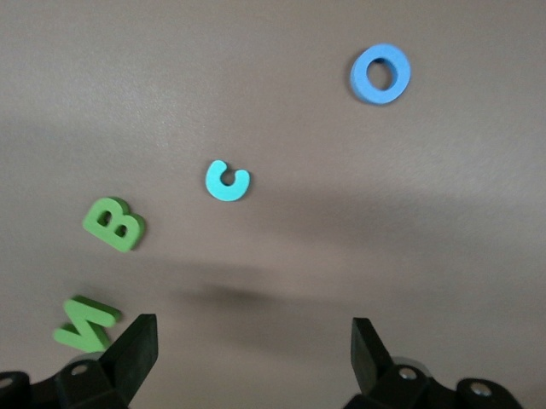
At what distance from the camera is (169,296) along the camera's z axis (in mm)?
209

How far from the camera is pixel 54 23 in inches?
7.21

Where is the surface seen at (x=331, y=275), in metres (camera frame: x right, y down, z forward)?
(0.036, 0.043, 0.212)

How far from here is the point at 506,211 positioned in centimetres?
21.2

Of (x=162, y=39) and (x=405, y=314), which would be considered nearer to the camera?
(x=162, y=39)

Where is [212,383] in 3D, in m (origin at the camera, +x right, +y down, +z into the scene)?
(-0.042, 0.117, 0.219)

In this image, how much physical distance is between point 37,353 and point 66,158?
0.128 m

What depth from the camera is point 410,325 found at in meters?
0.220

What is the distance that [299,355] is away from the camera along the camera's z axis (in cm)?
21.9

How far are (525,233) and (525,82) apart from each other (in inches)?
3.74

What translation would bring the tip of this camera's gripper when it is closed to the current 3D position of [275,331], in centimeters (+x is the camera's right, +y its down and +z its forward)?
(1.0, 1.8, 5.2)

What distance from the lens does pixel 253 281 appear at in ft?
0.690

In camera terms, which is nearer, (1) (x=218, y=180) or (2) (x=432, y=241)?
(1) (x=218, y=180)

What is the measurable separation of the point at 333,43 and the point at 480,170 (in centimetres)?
12.1

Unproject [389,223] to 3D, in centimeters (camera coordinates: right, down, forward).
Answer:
(7.2, 1.0, 20.9)

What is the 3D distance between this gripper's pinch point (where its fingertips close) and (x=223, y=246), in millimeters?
61

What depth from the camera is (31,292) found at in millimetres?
205

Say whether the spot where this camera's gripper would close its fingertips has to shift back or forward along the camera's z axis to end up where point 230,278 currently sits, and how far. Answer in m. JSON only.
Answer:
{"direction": "forward", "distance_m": 0.045}

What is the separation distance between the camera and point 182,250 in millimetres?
205

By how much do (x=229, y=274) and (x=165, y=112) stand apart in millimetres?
105

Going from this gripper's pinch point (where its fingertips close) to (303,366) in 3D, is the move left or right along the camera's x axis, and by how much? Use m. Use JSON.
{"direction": "right", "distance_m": 0.029}

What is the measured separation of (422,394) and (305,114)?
15.2cm

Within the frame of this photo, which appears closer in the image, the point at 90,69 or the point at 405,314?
the point at 90,69

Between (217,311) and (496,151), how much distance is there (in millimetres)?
204

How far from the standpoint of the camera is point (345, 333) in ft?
0.717
